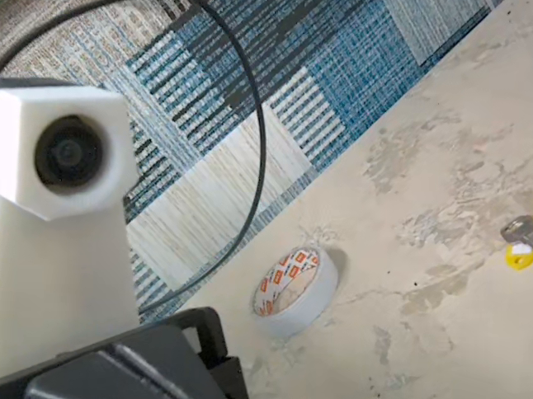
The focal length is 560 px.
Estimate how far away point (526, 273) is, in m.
0.391
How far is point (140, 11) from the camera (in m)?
0.666
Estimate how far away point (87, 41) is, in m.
0.654
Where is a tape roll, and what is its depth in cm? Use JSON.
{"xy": [293, 295], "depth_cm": 51.6}
